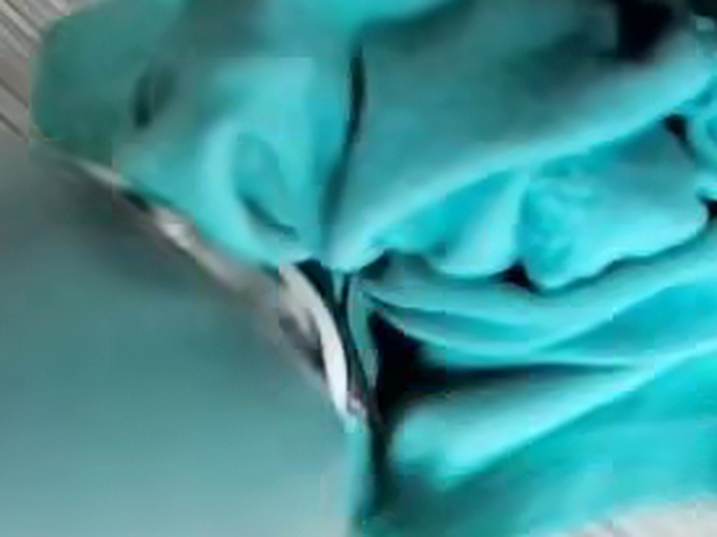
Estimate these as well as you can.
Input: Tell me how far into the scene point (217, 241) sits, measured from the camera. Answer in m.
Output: Roughly 0.110 m from the viewpoint.
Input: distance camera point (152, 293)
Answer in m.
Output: 0.104 m, roughly.
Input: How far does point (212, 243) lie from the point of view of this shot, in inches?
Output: Roughly 4.4 in from the viewpoint.
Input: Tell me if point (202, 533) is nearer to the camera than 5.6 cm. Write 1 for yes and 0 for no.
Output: 0
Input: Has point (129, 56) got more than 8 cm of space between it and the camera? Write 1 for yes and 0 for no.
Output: 1
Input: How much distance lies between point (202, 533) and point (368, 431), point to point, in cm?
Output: 5.2 cm or so.
